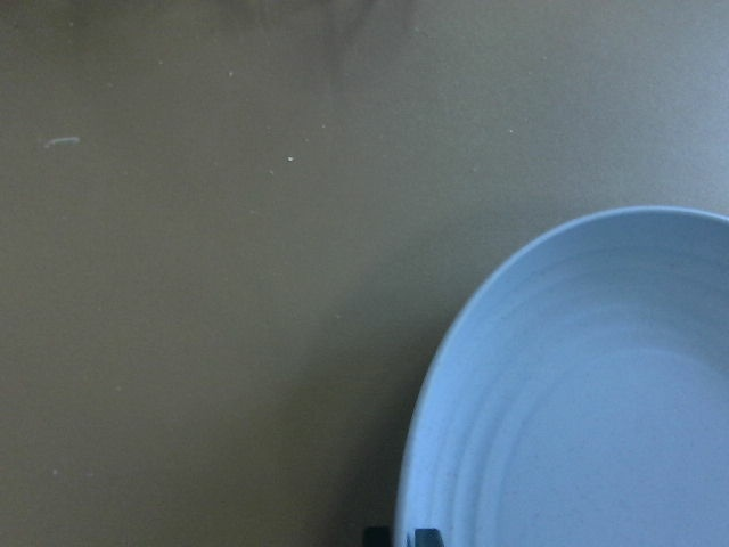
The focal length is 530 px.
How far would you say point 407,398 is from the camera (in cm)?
18.3

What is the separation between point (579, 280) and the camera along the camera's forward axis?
0.641 ft

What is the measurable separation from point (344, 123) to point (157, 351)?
0.11 m

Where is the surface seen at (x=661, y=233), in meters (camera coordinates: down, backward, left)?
(-0.016, -0.194, -0.109)

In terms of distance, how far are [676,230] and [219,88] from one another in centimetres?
17.7

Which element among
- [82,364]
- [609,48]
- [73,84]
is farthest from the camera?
[609,48]

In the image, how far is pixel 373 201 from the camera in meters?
0.20

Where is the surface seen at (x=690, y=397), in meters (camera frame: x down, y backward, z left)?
(0.046, -0.201, -0.124)

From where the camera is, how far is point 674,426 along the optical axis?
196 millimetres

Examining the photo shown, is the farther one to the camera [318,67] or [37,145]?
[318,67]

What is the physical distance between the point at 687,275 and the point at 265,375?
16.1 cm

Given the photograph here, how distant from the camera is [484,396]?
18.4cm

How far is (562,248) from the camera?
18.9 cm

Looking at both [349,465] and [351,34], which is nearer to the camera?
[349,465]

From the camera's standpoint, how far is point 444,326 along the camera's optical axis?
0.19m

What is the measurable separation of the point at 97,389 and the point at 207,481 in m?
0.04

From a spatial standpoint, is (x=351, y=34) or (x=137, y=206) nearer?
(x=137, y=206)

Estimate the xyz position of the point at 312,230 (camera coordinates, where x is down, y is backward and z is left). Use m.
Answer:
(-0.017, -0.191, 0.019)

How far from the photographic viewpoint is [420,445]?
0.17m

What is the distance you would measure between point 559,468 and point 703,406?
0.07 m

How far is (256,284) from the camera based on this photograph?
7.18 inches

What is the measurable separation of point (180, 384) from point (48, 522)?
0.171 ft

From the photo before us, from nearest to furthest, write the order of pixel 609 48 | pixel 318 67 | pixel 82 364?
pixel 82 364, pixel 318 67, pixel 609 48
